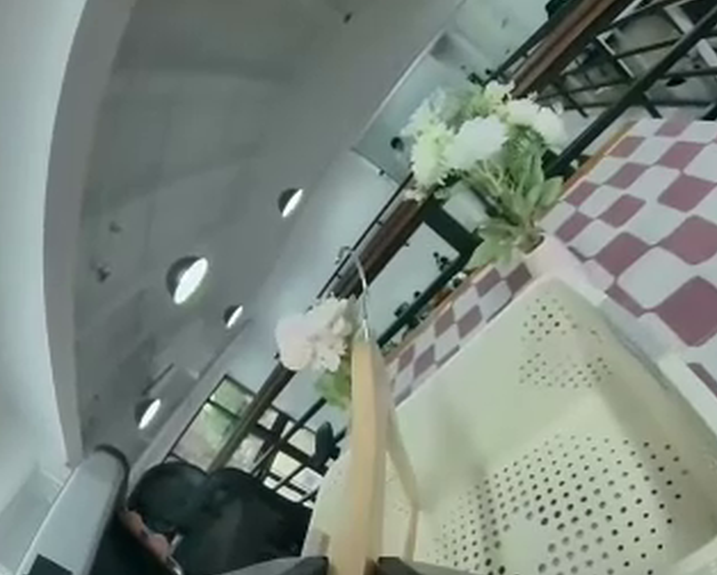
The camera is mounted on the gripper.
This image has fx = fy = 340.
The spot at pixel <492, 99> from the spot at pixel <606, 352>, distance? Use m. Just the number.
0.309
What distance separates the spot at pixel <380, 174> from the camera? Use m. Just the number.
5.558
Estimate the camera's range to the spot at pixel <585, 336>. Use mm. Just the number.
285
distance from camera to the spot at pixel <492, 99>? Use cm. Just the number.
39.5
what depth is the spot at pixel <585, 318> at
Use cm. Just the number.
25.7
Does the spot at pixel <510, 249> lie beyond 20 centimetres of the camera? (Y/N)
Y
